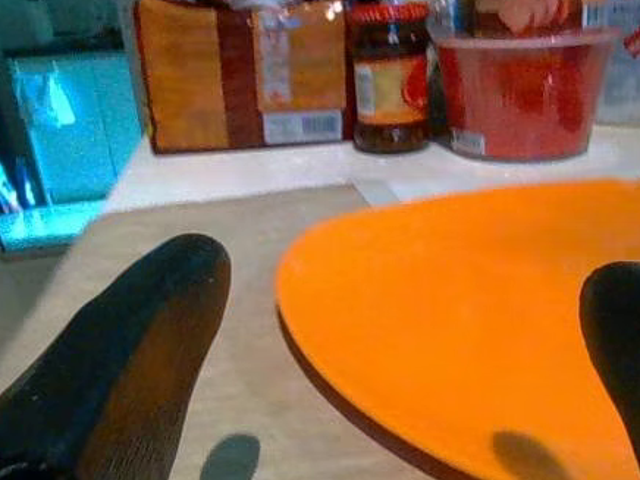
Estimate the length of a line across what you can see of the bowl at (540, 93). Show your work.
True span ~ 10.7 cm
Edges: (444, 89), (598, 96)
Apparent span = sqrt((598 - 444)**2 + (96 - 89)**2) = 154 px
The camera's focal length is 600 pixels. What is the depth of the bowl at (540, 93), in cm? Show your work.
Distance from the camera = focal length * true span / apparent span = 600 * 10.7 / 154 = 41.7 cm
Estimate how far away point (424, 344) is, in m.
0.206
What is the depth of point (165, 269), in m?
0.087
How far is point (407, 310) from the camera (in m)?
0.226
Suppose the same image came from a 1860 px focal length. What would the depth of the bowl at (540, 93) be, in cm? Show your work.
Distance from the camera = focal length * true span / apparent span = 1860 * 10.7 / 154 = 129.2 cm
